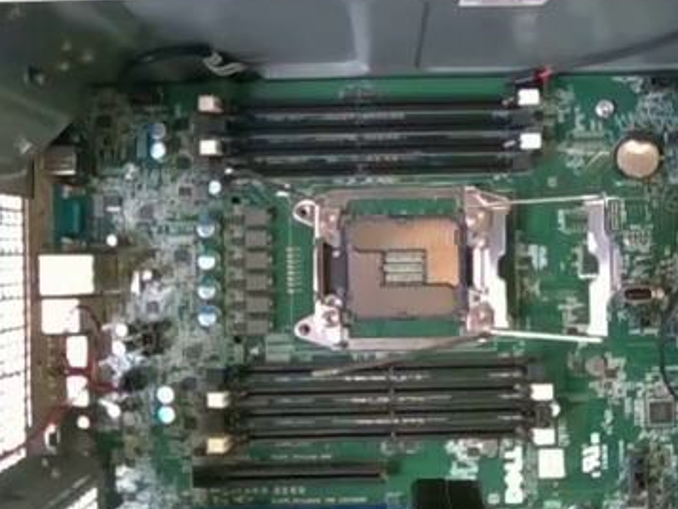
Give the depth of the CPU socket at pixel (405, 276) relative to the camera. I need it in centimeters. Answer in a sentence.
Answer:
The range from the camera to the CPU socket at pixel (405, 276) is 35.7 cm.
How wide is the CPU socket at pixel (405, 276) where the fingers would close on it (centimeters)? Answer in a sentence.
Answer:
In reality, the CPU socket at pixel (405, 276) is 8.6 cm wide.
